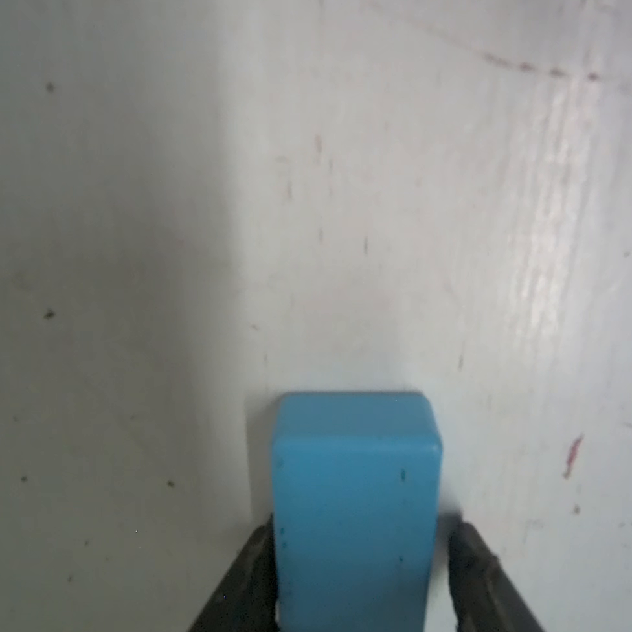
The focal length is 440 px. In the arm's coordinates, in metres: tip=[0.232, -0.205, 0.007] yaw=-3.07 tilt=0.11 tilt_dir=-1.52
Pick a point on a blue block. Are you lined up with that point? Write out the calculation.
Blue block: at (356, 508)
Where the gripper would land: (366, 546)
Gap right in the image ≈ -0.001 m
Gap up in the image ≈ 0.022 m
Image right, in the arm's axes = (cos(yaw), sin(yaw)) = (cos(-3.07), sin(-3.07)) = (-0.997, -0.072)
Image up, in the arm's axes = (-sin(yaw), cos(yaw)) = (0.072, -0.997)
Move = gap right × image right + gap up × image up = -0.001 × (-0.997, -0.072) + 0.022 × (0.072, -0.997) = (0.003, -0.022) m
Goal = tip + move = (0.232, -0.205) + (0.003, -0.022) = (0.235, -0.227) m
Length of the move = √(0.003² + (-0.022)²) = 0.022 m
Lined up (within 0.02 m)? 0.022 ≥ 0.02, so no
